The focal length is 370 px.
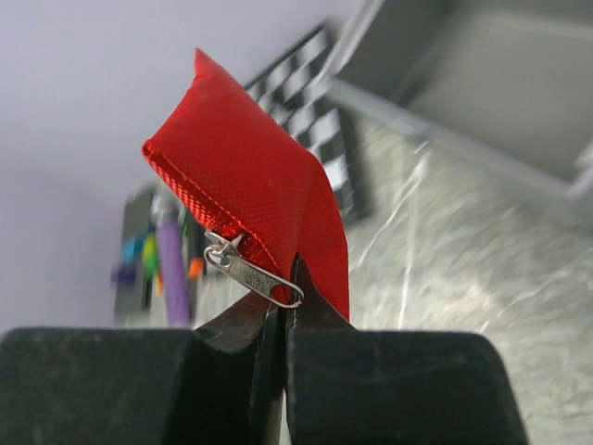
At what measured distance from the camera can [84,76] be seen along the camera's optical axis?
0.585 m

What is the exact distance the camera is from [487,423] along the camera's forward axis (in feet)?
0.094

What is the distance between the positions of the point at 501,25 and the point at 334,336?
446mm

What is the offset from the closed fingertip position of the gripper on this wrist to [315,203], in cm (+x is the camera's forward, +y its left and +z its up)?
(0.1, -1.0, 2.6)

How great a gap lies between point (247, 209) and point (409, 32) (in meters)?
0.362

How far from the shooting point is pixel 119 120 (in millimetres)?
686

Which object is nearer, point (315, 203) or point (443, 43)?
point (315, 203)

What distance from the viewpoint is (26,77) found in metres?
0.574

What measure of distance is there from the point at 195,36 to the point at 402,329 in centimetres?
49.6

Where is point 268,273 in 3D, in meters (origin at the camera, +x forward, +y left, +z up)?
(0.103, 0.010, -0.015)

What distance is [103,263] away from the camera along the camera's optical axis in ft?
2.813

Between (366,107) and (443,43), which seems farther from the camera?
(443,43)

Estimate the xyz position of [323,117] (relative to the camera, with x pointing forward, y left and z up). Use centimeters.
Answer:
(48.7, -2.7, 13.8)

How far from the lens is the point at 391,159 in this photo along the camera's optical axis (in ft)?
1.398

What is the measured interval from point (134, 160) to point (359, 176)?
1.922 ft

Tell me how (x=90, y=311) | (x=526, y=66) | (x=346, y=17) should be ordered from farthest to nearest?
1. (x=90, y=311)
2. (x=346, y=17)
3. (x=526, y=66)

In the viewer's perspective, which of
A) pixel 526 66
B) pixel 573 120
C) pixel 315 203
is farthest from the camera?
pixel 526 66

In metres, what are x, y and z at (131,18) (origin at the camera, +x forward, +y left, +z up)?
(0.500, 0.239, 0.281)

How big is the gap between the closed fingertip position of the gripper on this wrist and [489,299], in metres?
0.252

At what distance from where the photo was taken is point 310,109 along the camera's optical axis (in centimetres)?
50.7

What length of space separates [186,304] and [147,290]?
0.574 feet

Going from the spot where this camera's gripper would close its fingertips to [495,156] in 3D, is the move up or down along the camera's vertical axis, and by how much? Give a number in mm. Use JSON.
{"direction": "up", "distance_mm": 61}

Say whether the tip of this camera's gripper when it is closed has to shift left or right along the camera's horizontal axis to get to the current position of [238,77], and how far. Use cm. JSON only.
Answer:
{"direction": "left", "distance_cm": 10.6}

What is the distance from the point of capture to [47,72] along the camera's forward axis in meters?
0.569

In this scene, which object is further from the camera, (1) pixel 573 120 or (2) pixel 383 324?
(2) pixel 383 324

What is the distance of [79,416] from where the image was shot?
0.096 feet

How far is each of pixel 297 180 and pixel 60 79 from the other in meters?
0.637
